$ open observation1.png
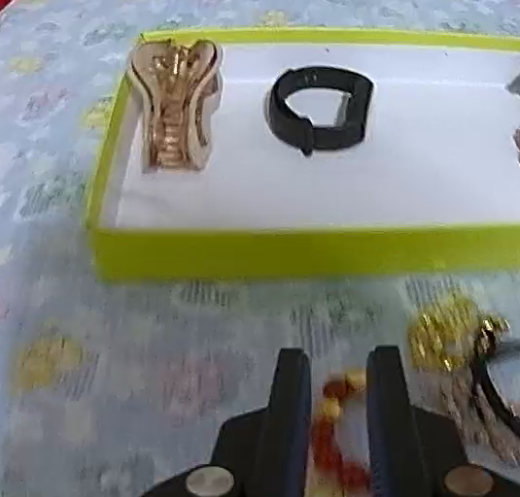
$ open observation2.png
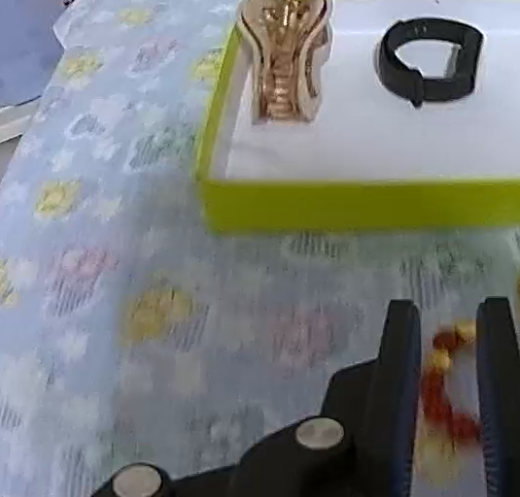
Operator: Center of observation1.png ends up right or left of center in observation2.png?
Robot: right
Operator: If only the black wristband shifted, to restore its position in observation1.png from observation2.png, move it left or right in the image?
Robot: left
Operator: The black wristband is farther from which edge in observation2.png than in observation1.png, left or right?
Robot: left
